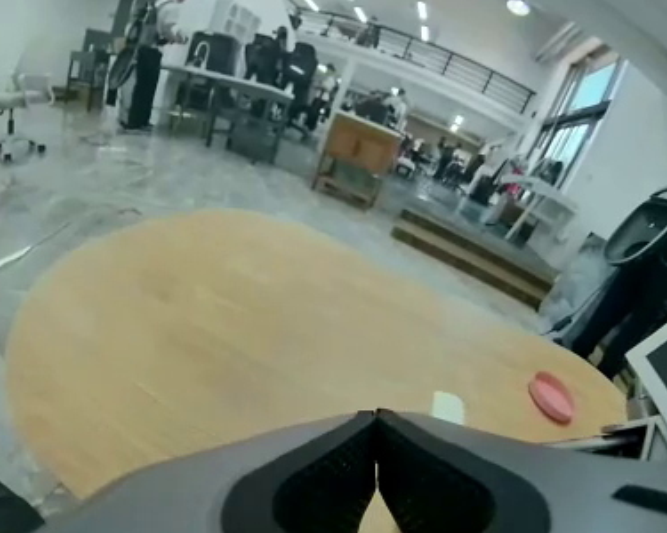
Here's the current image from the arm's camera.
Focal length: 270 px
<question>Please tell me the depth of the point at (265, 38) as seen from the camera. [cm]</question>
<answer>It's 280.3 cm away.</answer>
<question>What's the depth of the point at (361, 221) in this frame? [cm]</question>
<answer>222.8 cm, roughly.</answer>
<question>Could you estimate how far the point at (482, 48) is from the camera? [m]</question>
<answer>Depth: 3.941 m.</answer>
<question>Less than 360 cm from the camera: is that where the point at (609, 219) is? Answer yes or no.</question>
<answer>yes</answer>
